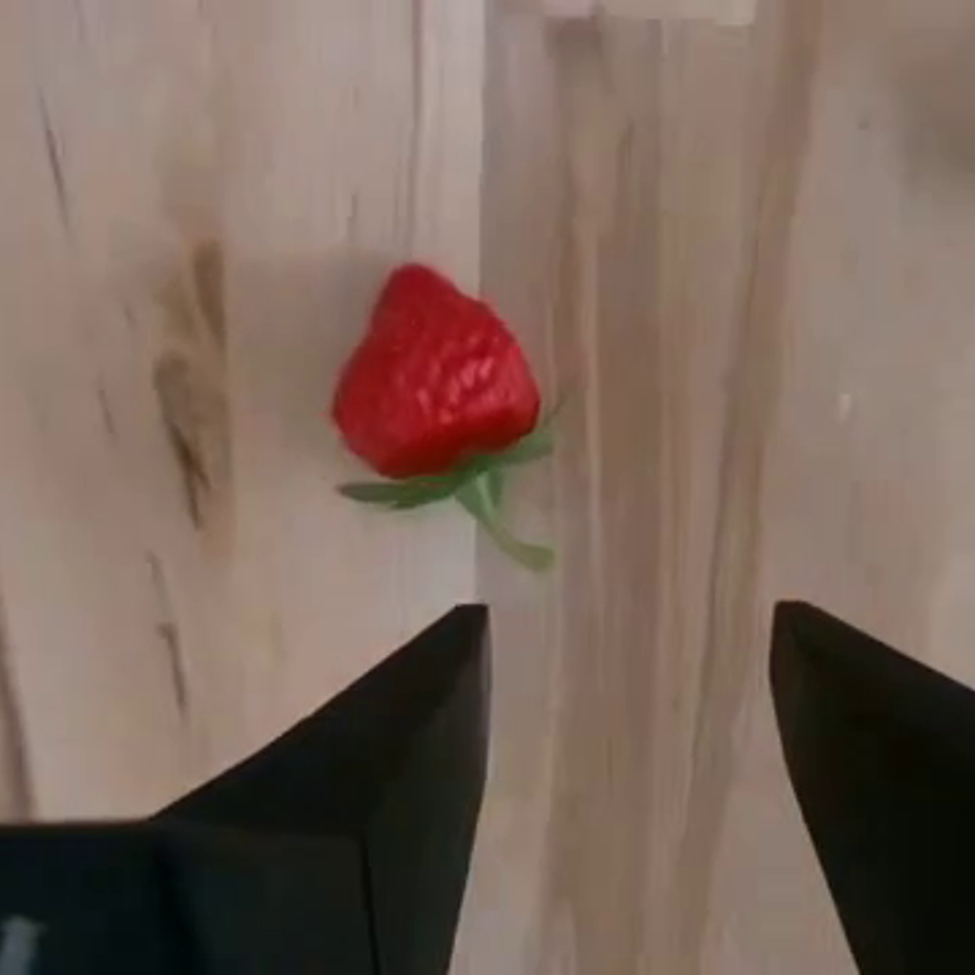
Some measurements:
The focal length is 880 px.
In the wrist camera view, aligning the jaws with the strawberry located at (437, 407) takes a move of 2.9 centimetres left and 2.2 centimetres up.
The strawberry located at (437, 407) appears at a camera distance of 12.9 centimetres.
